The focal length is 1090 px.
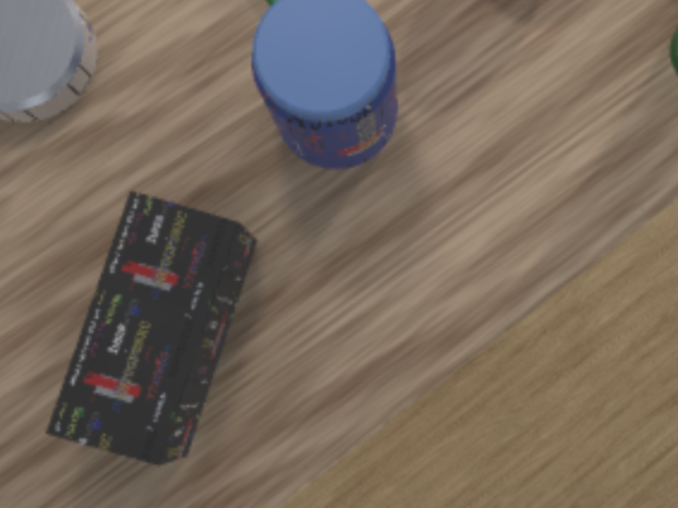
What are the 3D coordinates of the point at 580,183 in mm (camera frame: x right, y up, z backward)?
(151, 44, -668)

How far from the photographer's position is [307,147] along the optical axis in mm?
621

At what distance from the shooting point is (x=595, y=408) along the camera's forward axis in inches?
59.79

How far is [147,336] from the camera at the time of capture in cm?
59.8

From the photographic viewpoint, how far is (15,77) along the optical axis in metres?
0.66

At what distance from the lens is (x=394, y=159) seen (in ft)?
2.22

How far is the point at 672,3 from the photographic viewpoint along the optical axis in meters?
0.68

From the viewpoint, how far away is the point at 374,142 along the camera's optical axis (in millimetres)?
638

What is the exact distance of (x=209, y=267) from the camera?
0.60 m

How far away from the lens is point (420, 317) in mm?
665
